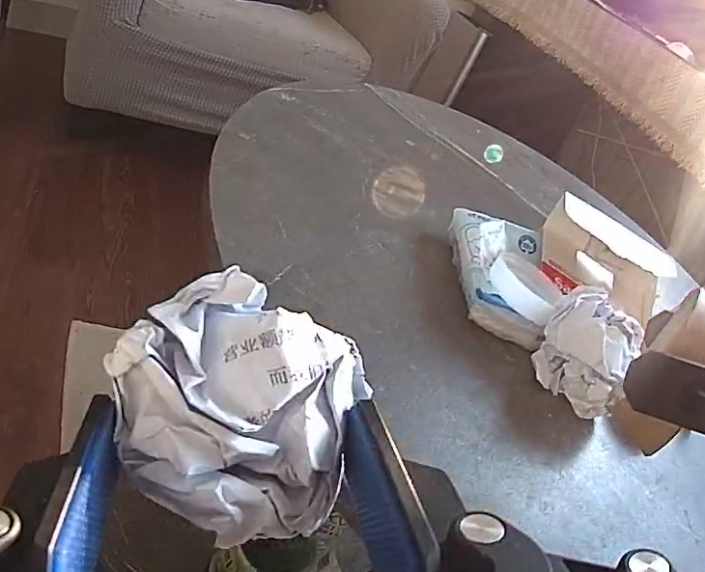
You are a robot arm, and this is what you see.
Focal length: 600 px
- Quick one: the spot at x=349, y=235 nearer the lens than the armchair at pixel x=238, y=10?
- yes
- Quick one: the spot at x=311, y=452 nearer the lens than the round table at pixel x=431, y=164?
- yes
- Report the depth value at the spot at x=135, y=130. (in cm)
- 124.7 centimeters
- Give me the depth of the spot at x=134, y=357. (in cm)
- 10.6 centimeters
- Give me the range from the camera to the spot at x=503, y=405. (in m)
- 0.229 meters
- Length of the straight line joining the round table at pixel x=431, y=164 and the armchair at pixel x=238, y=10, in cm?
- 83.3 centimeters
